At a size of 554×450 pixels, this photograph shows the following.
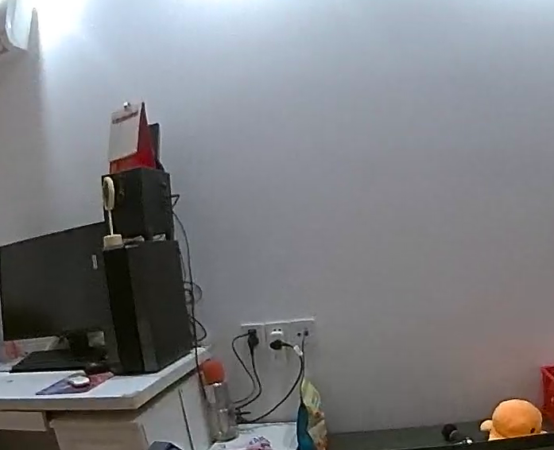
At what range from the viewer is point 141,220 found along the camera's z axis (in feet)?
4.540

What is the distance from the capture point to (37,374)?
4.825ft

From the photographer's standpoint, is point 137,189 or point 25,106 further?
point 25,106

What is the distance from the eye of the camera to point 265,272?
5.165ft

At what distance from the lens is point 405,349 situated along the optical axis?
4.797 ft

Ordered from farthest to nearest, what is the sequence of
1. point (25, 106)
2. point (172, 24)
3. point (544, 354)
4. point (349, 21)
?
1. point (25, 106)
2. point (172, 24)
3. point (349, 21)
4. point (544, 354)

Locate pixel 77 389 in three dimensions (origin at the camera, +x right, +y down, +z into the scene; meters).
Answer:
(-0.558, 0.412, 1.198)

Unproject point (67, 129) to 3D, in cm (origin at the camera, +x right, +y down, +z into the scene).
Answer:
(-83.5, -39.1, 179.2)

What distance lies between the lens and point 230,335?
159.5 cm

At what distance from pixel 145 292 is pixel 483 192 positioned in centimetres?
105.4

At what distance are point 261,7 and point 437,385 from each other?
142.2 centimetres

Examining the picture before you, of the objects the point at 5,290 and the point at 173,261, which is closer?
the point at 173,261

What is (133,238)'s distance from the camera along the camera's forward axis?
1377 mm

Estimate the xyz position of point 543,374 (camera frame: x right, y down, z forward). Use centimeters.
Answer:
(83.1, 46.0, 132.5)

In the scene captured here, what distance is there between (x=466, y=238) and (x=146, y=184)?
98.3 centimetres

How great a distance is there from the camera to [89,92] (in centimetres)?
177.6

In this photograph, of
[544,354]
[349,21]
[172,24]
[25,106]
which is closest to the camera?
[544,354]

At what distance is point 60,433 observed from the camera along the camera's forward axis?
44.62 inches

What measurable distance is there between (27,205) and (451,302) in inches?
65.16

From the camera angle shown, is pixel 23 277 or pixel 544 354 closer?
pixel 544 354

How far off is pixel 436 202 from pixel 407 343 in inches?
17.83

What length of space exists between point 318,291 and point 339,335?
0.154 meters

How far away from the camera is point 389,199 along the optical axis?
1495 millimetres
